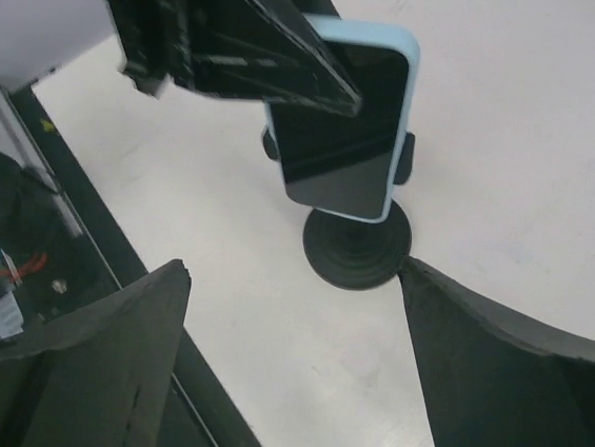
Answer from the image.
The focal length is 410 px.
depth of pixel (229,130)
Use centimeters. 51.7
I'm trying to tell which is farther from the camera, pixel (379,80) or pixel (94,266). pixel (94,266)
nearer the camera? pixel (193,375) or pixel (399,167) pixel (399,167)
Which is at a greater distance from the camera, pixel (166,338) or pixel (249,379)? pixel (249,379)
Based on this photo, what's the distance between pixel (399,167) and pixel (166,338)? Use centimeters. 17.4
